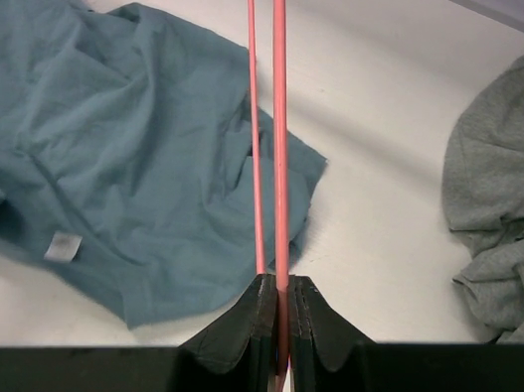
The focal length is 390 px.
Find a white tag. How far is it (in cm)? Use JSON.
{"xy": [64, 245], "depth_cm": 40.0}
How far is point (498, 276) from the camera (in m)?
0.350
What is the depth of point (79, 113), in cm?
42.4
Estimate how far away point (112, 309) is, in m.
0.390
